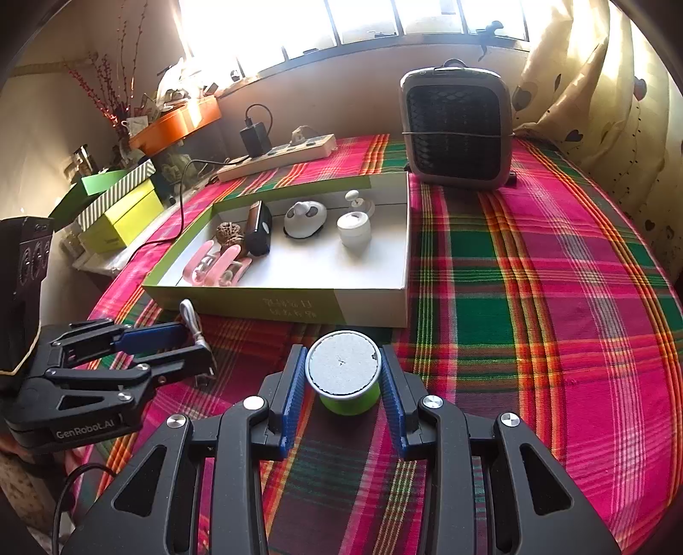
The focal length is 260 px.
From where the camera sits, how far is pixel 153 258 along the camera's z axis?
326 mm

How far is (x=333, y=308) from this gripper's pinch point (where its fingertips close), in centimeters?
3.3

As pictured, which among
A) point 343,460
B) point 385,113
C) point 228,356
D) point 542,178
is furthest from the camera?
point 385,113

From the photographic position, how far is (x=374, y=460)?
0.105 m

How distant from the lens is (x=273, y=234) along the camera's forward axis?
0.262 metres

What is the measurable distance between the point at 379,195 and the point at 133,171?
1.752ft

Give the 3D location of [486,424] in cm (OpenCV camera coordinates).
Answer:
(4.8, 4.5, 6.8)

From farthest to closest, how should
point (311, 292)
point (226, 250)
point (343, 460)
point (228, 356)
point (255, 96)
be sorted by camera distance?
point (255, 96) > point (226, 250) > point (228, 356) > point (311, 292) > point (343, 460)

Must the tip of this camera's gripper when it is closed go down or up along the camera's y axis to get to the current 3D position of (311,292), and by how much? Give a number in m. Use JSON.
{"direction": "up", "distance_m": 0.033}

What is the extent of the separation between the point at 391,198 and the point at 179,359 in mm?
223

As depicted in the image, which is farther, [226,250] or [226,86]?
[226,86]

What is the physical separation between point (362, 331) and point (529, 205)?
21.7 centimetres

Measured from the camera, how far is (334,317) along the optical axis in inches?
6.26

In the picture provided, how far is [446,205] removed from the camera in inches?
9.18

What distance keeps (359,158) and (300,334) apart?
32.2 cm

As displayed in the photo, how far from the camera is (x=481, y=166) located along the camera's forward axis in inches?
8.38

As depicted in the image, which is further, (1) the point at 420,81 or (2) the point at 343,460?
(1) the point at 420,81

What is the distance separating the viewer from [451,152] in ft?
0.724

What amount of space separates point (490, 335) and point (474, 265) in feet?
0.197

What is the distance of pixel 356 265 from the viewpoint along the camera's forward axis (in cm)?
20.0

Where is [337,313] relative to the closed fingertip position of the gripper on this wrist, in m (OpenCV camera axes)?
(-0.002, -0.021, 0.025)

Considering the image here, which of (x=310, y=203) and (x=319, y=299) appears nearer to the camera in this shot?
(x=319, y=299)

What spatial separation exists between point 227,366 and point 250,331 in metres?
0.031

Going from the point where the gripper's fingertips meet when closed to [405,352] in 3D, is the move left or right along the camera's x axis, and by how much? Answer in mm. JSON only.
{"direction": "right", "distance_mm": 36}

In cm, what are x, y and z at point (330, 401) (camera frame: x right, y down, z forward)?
(-0.4, 5.4, 11.4)

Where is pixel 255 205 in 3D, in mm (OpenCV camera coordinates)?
(-90, -87, 263)

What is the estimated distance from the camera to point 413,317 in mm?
157
